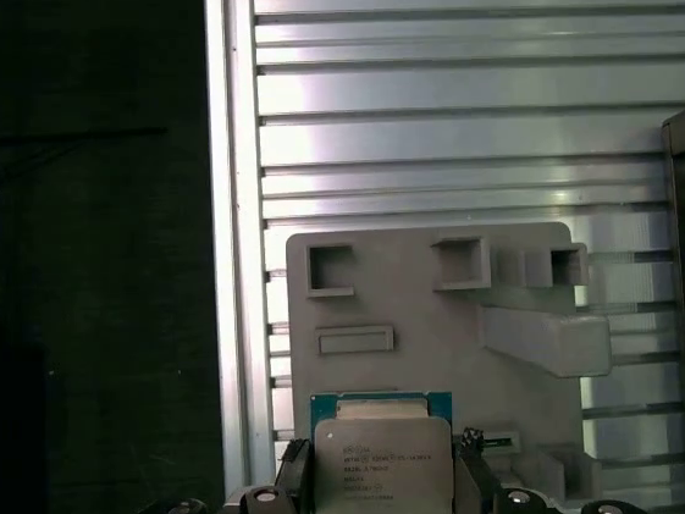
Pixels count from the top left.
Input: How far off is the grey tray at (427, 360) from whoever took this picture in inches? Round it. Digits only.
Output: 14
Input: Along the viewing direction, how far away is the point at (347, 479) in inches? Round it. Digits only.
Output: 6
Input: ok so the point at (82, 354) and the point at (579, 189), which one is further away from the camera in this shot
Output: point at (82, 354)
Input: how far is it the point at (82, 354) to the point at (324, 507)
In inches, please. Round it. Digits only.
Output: 48
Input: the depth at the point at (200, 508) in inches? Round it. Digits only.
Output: 4
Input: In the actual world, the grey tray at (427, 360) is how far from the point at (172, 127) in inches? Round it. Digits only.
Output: 42
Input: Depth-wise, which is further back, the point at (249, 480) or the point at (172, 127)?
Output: point at (172, 127)
